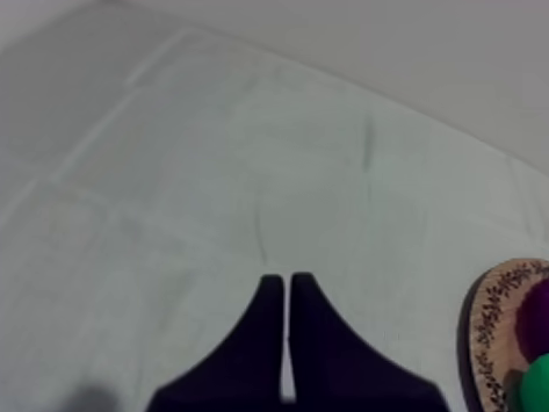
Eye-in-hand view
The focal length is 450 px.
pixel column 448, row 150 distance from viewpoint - 0.59 m
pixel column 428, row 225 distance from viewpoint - 0.46 m
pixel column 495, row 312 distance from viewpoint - 0.38 m
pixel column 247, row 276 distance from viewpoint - 0.35 m
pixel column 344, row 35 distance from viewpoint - 0.62 m
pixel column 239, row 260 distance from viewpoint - 0.36 m
